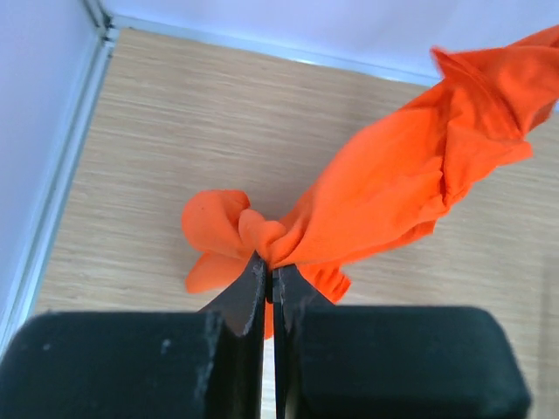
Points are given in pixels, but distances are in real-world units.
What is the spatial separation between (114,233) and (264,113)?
1.059 feet

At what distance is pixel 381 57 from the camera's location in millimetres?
655

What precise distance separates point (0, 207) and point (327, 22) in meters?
0.59

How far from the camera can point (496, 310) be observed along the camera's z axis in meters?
0.57

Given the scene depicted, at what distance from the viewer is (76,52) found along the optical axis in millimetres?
599

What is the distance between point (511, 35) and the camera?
1.877ft

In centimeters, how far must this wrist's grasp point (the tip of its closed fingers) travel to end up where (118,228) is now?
46.0

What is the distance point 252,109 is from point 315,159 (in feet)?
0.47

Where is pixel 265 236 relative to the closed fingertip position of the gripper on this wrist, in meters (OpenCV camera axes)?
(-0.002, -0.008, -0.011)

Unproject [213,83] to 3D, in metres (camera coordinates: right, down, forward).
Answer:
(-0.121, -0.232, 0.619)

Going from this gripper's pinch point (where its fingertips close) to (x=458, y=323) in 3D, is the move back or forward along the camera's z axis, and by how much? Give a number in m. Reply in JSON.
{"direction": "back", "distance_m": 0.116}

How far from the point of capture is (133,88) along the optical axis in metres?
0.60

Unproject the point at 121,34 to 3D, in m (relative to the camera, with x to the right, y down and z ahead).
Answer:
(-0.291, -0.326, 0.624)

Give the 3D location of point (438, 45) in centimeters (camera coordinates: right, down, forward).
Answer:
(28.6, -29.9, 61.2)

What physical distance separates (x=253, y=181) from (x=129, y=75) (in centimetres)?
29.4

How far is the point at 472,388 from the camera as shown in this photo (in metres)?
0.03

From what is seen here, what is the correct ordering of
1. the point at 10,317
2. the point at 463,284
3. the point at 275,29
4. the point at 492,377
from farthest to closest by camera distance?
the point at 275,29 → the point at 463,284 → the point at 10,317 → the point at 492,377

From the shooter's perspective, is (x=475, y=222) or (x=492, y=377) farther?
(x=475, y=222)

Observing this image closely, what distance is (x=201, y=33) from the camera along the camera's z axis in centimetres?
64.2

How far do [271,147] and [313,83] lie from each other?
0.513ft

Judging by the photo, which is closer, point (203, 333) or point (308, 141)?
point (203, 333)

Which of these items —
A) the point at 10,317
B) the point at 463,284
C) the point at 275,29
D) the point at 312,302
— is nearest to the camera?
the point at 312,302

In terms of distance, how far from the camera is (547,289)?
59.6 centimetres

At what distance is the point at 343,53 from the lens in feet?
2.16

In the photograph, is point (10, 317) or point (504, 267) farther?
point (504, 267)

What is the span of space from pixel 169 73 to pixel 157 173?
0.629 ft

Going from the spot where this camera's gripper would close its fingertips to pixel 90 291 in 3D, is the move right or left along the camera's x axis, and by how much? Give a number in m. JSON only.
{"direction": "left", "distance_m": 0.280}
